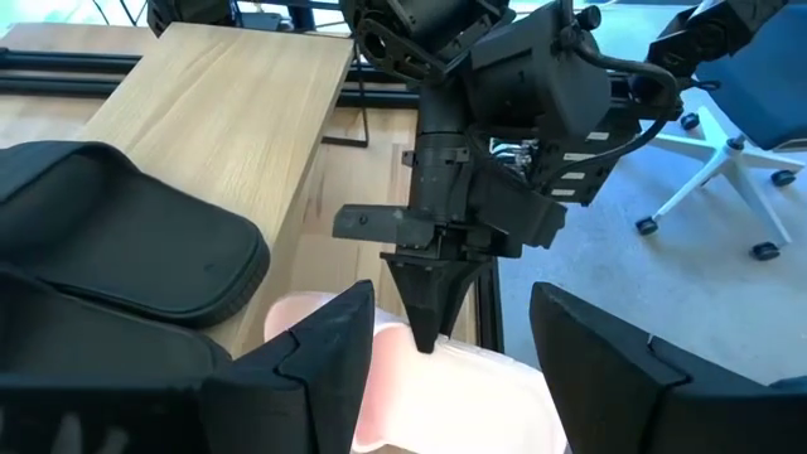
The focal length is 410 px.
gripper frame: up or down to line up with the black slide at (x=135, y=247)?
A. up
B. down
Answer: B
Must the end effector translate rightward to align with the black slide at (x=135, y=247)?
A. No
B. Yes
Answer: A
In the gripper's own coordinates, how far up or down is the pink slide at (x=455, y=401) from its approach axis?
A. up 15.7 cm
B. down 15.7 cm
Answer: B
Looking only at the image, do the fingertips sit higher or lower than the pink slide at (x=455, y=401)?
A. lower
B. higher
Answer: B
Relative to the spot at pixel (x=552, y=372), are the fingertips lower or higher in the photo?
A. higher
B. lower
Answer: A
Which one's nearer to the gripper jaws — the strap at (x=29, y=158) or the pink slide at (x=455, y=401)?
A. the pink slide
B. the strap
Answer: A
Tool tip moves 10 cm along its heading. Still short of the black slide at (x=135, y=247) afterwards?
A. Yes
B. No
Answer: A
